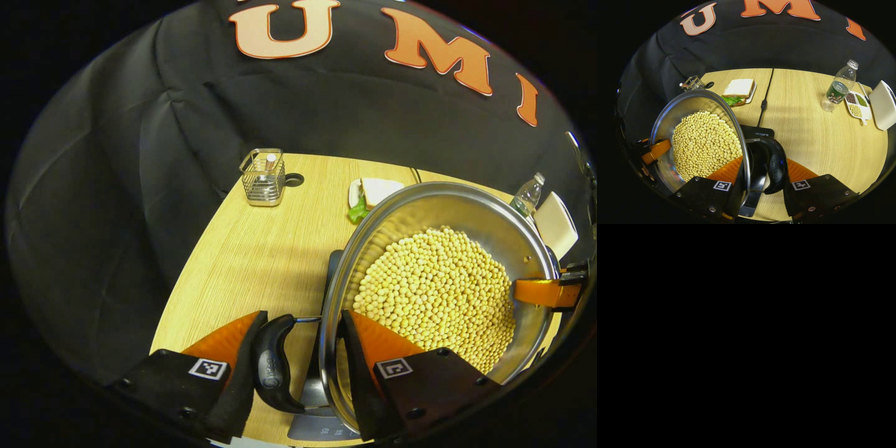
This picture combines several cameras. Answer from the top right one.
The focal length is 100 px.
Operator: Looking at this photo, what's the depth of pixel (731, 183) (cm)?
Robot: approximately 6.6 centimeters
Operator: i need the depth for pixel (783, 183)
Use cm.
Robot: approximately 7.2 centimeters
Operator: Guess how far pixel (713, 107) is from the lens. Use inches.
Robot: approximately 7.3 inches
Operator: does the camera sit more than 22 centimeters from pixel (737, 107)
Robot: yes
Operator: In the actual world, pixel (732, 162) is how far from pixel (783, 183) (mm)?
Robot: approximately 71 millimeters
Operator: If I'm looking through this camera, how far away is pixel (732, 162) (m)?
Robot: approximately 0.115 meters
